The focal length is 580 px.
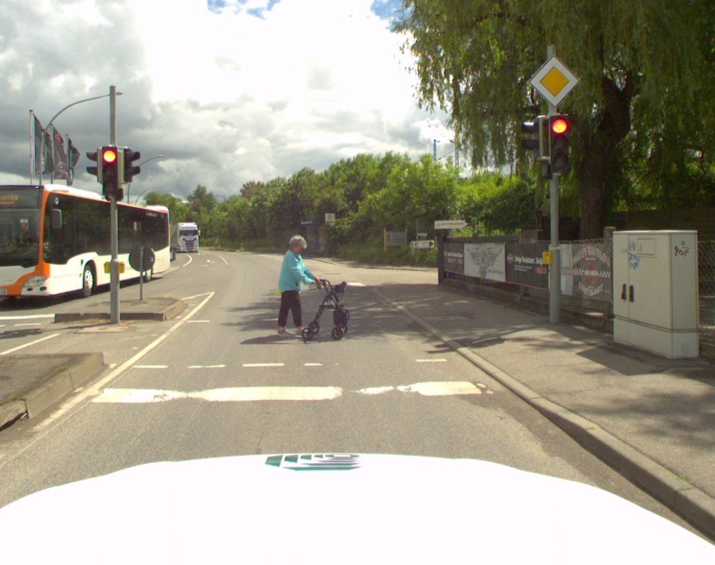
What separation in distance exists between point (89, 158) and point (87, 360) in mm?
5019

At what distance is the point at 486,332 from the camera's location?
8.65 metres

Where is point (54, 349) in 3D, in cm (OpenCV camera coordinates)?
(-424, 91, 778)

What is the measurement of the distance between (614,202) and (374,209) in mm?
21057

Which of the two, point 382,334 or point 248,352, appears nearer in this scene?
point 248,352

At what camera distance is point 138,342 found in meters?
8.37

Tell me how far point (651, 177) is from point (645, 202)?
178 cm

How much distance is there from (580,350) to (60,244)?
41.3 feet

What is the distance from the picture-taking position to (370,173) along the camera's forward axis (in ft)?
137

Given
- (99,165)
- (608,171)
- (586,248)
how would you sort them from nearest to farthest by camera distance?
(586,248)
(99,165)
(608,171)

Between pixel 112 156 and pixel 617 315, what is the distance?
8.26 m

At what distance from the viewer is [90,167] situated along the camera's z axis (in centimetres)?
981

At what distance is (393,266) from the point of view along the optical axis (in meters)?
33.5

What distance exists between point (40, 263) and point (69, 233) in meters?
1.66

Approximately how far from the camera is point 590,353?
276 inches

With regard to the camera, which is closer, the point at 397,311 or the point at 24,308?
the point at 397,311

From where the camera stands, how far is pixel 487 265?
44.2ft

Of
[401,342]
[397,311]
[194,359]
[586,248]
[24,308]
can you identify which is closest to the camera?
[194,359]

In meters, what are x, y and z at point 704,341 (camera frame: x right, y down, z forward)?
(3.66, 0.59, 6.60)

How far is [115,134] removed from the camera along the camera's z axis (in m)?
9.92

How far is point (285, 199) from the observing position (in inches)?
2471

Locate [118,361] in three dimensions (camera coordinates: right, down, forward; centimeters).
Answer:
(-301, 96, 706)

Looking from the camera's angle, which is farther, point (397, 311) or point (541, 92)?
point (397, 311)
